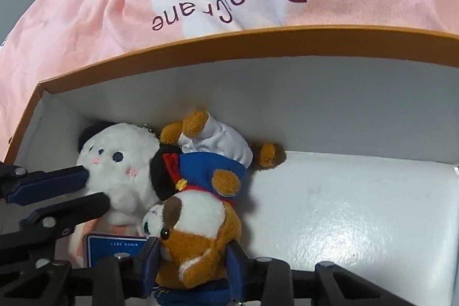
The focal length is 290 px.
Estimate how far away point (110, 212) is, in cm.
17.9
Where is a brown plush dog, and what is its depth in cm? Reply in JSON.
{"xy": [195, 225], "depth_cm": 13.7}
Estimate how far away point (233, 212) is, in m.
0.149
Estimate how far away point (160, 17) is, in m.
0.236
